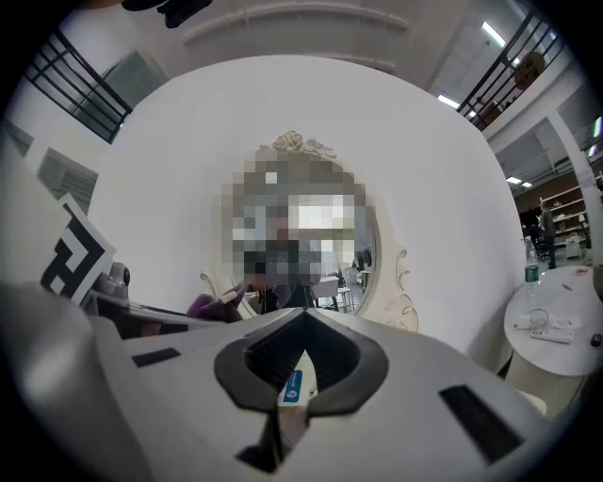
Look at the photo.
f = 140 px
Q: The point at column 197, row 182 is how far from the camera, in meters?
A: About 0.416 m.
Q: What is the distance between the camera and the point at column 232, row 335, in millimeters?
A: About 61 mm.
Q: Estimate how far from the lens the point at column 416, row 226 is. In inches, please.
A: About 15.0 in.
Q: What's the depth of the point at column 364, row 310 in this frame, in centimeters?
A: About 34.6 cm.
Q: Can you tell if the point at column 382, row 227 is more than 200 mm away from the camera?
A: Yep.
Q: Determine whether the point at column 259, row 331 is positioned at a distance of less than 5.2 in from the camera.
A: Yep.
